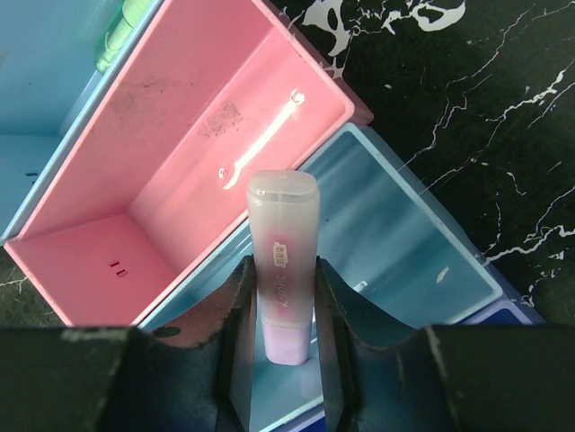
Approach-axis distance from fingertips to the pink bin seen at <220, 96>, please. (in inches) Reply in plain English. In the pointing direction, the distance still to close between the jaws and the pink bin seen at <220, 96> is 3.8 inches.
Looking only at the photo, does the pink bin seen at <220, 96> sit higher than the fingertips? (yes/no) Yes.
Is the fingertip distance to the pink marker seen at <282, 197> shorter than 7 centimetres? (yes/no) yes
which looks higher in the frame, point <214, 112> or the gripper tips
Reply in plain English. Point <214, 112> is higher in the frame.
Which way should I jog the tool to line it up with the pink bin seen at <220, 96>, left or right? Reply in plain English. From the hand's current position, the pink bin seen at <220, 96> is to the left.
